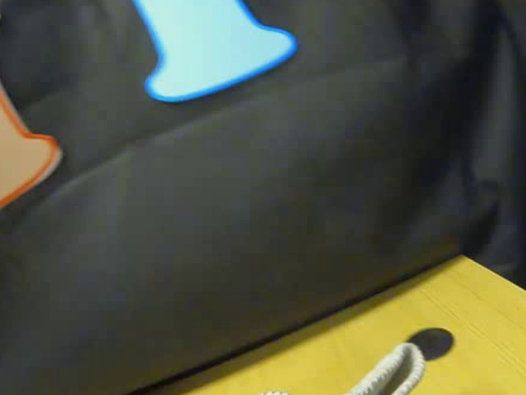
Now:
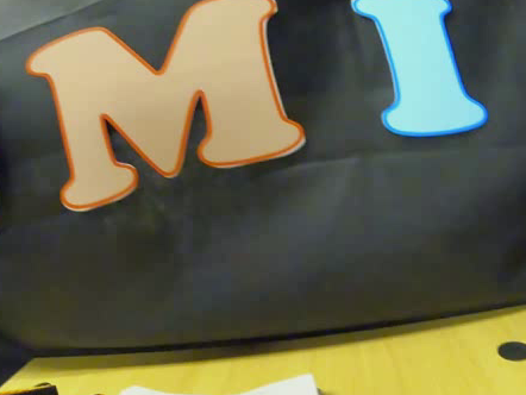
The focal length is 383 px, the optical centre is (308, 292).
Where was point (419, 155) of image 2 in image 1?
[210, 119]
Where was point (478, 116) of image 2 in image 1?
[283, 44]
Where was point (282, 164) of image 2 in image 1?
[44, 192]
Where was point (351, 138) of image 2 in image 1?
[118, 130]
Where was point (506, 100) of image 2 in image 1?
[318, 17]
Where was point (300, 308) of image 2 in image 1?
[137, 356]
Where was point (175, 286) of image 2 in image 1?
[0, 365]
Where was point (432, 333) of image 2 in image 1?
[318, 342]
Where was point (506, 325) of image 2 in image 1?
[412, 303]
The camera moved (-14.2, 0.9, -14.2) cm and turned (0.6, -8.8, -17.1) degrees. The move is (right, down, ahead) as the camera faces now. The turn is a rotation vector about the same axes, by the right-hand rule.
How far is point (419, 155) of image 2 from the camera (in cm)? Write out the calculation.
Match in image 1: (210, 119)
Lens distortion: too large to triangulate
Depth ≈ 49.4 cm
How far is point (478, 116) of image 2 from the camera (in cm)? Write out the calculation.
Match in image 1: (283, 44)
Lens distortion: too large to triangulate
Depth ≈ 47.3 cm
